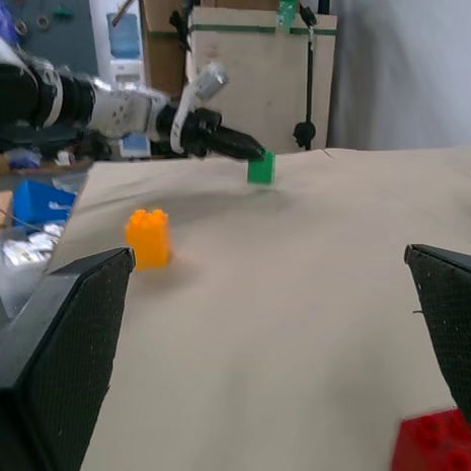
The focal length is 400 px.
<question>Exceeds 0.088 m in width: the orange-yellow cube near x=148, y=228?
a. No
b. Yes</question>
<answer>a. No</answer>
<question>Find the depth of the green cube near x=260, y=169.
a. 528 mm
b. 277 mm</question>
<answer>a. 528 mm</answer>
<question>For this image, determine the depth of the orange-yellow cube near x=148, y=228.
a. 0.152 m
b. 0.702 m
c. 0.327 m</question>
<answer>c. 0.327 m</answer>
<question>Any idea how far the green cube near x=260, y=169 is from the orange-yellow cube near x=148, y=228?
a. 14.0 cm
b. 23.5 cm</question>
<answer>b. 23.5 cm</answer>
